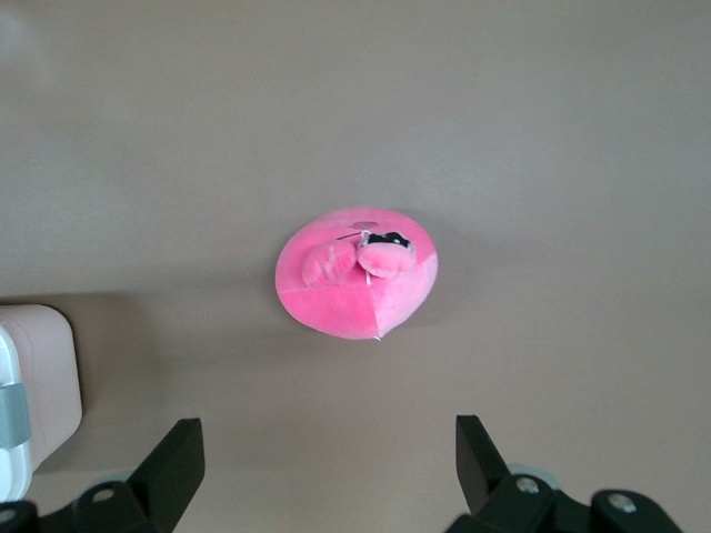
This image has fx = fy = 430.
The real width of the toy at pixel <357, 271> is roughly 0.183 m.
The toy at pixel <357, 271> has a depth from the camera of 0.417 m.
